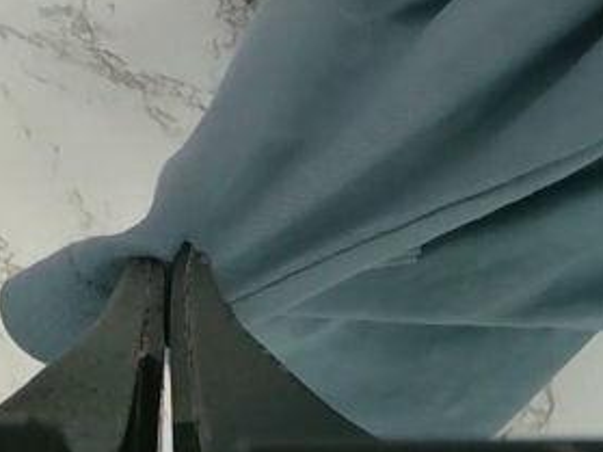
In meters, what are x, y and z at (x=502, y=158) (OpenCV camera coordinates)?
(0.054, -0.019, 0.240)

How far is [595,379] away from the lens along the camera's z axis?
1.183ft

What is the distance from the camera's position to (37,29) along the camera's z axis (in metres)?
0.350

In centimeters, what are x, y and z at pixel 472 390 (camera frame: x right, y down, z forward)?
(6.5, 6.3, 34.7)

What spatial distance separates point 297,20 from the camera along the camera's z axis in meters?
0.244

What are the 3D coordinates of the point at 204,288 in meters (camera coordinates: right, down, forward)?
(-0.014, 0.009, 0.123)

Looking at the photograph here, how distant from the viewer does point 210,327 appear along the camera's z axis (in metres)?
0.107

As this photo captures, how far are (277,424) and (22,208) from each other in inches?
12.11

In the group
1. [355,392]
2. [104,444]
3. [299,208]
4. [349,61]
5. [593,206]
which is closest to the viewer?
[104,444]

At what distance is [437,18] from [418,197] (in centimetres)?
5.6

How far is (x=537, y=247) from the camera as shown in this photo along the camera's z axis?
1.048 ft

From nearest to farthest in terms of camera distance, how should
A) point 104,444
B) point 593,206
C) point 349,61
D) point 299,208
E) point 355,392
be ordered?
point 104,444
point 299,208
point 349,61
point 593,206
point 355,392

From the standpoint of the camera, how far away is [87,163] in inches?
14.06

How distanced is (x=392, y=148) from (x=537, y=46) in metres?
0.055

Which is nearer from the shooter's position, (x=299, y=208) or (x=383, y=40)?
(x=299, y=208)

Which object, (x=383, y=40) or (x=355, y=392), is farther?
(x=355, y=392)

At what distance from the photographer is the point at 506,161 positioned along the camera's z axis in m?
0.240

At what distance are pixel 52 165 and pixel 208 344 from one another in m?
0.278

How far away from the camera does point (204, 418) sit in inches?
3.13

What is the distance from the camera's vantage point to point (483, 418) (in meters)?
0.350

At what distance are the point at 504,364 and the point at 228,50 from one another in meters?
0.165

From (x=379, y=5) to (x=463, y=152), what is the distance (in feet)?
0.191
